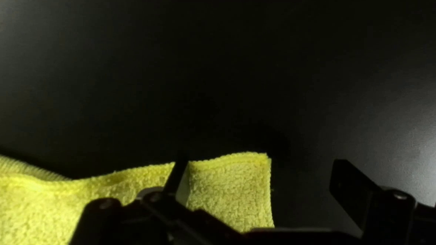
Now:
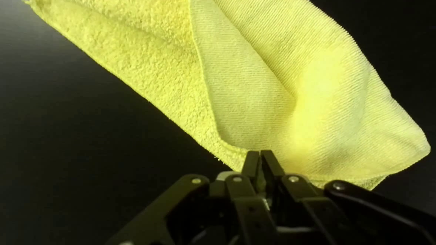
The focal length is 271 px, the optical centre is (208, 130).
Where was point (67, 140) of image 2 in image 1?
out of view
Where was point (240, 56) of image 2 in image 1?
out of view
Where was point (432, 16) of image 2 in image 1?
[289, 172]
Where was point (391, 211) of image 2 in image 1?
on the gripper
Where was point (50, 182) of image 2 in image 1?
out of view
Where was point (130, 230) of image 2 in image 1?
on the gripper
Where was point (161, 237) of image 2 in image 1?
on the gripper
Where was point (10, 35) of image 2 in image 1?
out of view
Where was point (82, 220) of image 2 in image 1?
out of view
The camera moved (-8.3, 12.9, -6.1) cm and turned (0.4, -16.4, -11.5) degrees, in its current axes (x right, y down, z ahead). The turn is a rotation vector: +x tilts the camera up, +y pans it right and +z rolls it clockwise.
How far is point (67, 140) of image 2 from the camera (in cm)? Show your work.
Same point in image 1: out of view, so can't triangulate
Estimated depth ≈ 26.4 cm
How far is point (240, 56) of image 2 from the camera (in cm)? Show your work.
Same point in image 1: out of view, so can't triangulate
Estimated depth ≈ 20.6 cm
